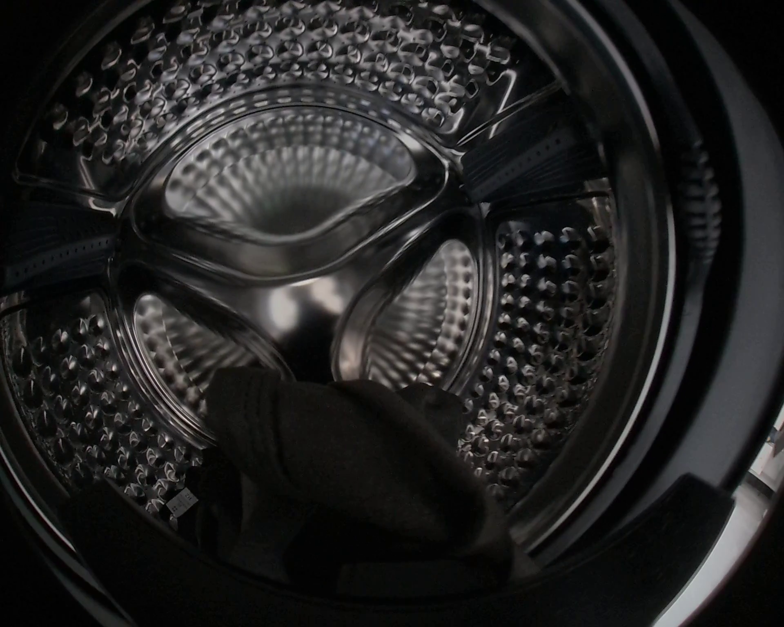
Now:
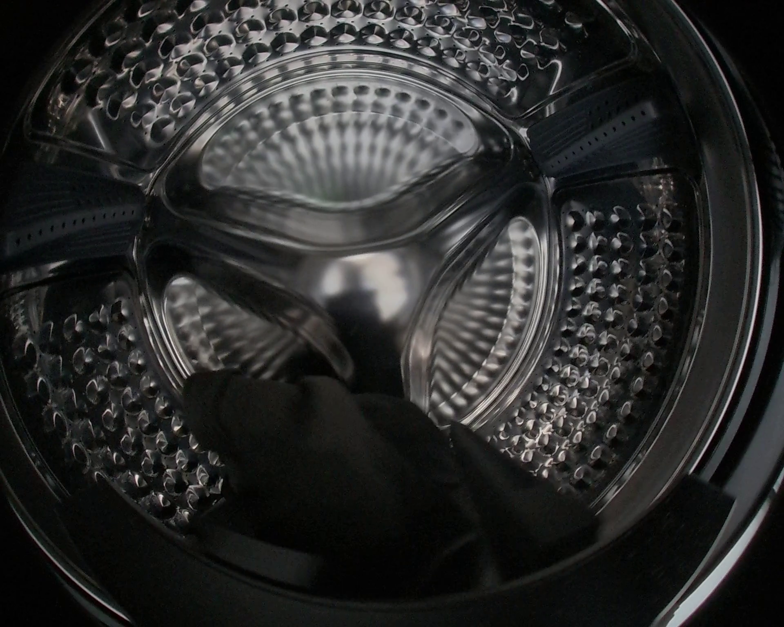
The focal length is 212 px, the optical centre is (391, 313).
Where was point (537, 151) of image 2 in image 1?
[468, 177]
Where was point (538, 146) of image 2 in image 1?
[469, 173]
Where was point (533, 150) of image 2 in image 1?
[465, 176]
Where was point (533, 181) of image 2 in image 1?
[465, 205]
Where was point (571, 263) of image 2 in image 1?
[502, 281]
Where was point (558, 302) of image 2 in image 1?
[492, 316]
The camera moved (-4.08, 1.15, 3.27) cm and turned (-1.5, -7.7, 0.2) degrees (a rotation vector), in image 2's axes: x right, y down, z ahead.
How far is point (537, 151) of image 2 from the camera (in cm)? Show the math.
In image 1: (468, 177)
Lens distortion: too large to triangulate
Estimated depth ≈ 17.0 cm
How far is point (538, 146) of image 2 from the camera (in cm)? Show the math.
In image 1: (469, 173)
Lens distortion: too large to triangulate
Estimated depth ≈ 16.4 cm
